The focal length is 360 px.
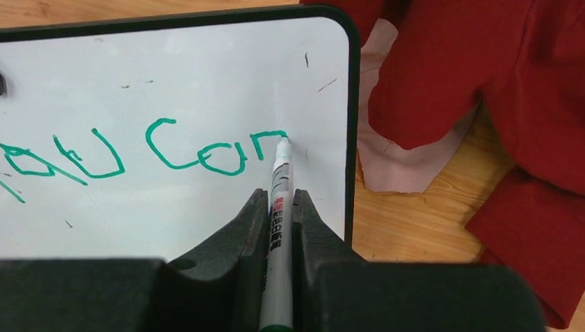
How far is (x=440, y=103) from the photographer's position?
199mm

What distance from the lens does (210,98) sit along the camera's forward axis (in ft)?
0.60

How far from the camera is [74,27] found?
160 millimetres

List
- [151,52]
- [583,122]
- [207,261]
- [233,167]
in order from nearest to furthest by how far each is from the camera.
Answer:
[207,261] < [151,52] < [233,167] < [583,122]

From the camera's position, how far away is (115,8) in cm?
42.0

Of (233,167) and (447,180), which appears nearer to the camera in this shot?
(233,167)

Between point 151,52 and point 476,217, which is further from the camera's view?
point 476,217

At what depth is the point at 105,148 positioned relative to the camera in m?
0.20

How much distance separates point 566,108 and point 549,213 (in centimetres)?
8.6

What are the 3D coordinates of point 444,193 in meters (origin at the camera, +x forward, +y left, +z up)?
(0.334, -0.143, -0.026)

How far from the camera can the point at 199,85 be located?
0.588 ft

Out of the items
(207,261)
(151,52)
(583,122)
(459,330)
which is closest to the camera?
(459,330)

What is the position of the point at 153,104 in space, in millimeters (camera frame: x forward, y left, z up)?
(185, 72, 32)

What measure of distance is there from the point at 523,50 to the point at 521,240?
0.587ft

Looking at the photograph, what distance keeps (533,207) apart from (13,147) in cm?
37.0

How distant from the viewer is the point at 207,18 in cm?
15.9

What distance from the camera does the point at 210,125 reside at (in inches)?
7.63

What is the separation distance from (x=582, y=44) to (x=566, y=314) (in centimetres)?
20.0

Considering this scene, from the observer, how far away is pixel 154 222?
24.0cm

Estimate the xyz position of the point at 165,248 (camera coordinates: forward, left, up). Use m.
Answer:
(0.255, 0.090, -0.058)

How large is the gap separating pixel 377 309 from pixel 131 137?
19.4 cm

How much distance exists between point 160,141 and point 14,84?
7.4 cm
